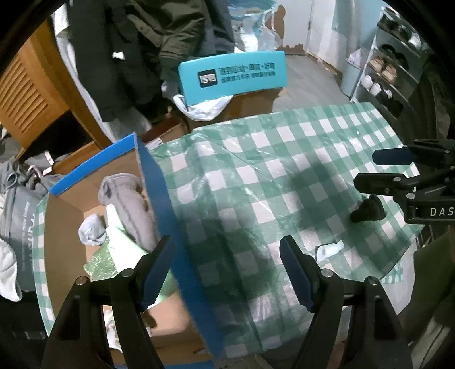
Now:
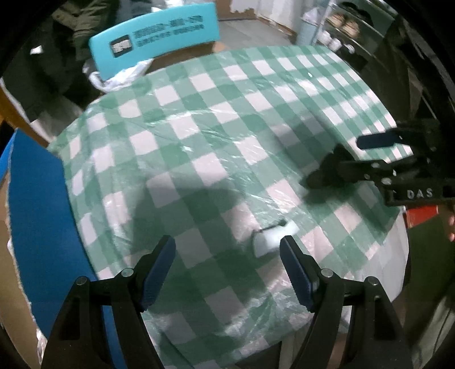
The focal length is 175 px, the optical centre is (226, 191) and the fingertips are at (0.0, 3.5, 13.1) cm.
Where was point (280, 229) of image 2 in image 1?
[333, 245]
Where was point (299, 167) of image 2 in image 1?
[346, 207]
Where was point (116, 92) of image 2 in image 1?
[218, 126]
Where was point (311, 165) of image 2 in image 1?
[354, 206]
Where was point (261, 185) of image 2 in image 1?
[323, 216]
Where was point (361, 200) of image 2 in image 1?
[383, 232]
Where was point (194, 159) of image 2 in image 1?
[283, 194]
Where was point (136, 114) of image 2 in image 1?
[238, 150]
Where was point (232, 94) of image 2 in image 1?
[306, 147]
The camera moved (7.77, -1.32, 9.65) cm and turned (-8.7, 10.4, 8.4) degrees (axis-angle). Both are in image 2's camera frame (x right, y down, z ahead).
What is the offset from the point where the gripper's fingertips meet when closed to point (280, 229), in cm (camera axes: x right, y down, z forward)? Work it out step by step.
Same point in image 1: (333, 245)
Lens distortion: too large to triangulate
Estimated depth ≈ 16.5 cm
Right of the camera ≈ 5.4 cm
Down from the camera ≈ 3.8 cm
Offset = (right, down, depth) − fingertips = (5.4, 3.8, 16.5) − (0.0, 3.5, 13.1) = (5.4, 0.3, 3.4) cm
Between the fingers? no
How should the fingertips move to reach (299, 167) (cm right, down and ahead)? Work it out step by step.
Same point in image 1: (346, 207)
Lens distortion: too large to triangulate
Estimated depth ≈ 20.9 cm
Right of the camera ≈ 9.4 cm
Down from the camera ≈ -3.1 cm
Offset = (right, down, depth) − fingertips = (9.4, -3.1, 20.9) − (0.0, 3.5, 13.1) = (9.4, -6.6, 7.8) cm
Between the fingers? no
